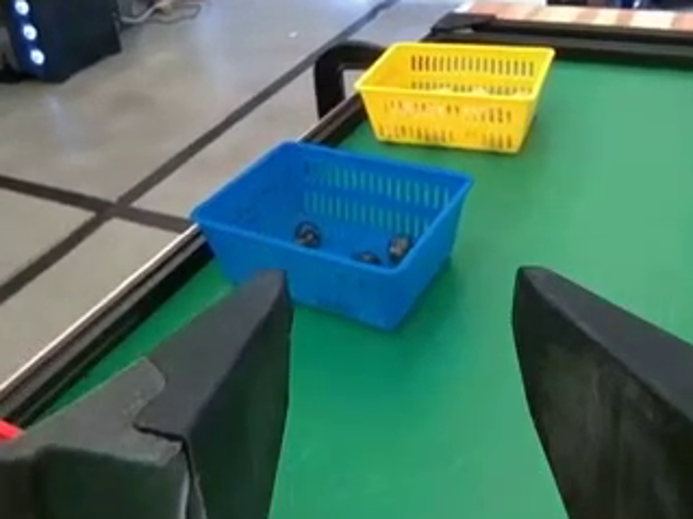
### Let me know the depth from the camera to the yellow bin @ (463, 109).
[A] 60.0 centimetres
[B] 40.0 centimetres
[A]

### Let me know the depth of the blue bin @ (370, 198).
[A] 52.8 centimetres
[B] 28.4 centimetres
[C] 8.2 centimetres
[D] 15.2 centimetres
[A]

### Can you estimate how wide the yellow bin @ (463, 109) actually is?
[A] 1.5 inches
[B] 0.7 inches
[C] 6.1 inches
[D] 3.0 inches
[C]

